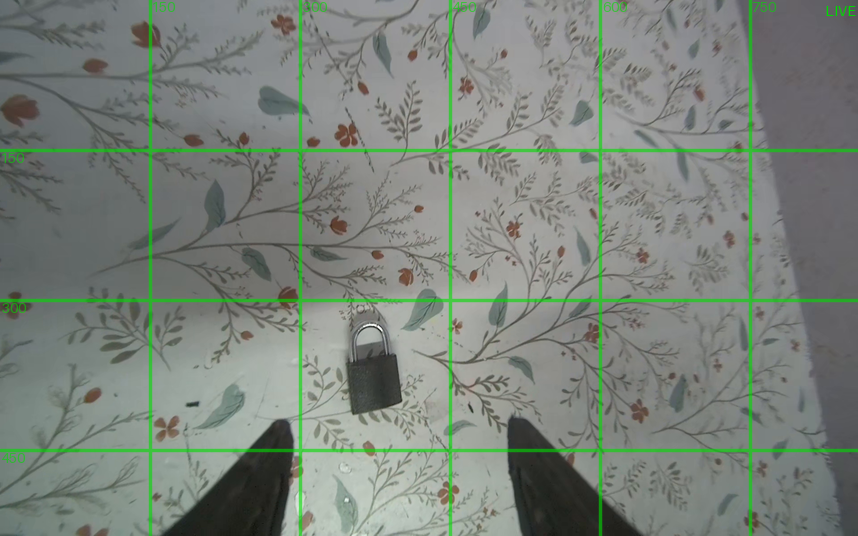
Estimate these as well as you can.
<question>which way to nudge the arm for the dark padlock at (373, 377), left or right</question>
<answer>Left</answer>
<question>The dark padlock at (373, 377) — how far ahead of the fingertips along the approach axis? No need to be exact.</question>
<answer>76 millimetres</answer>
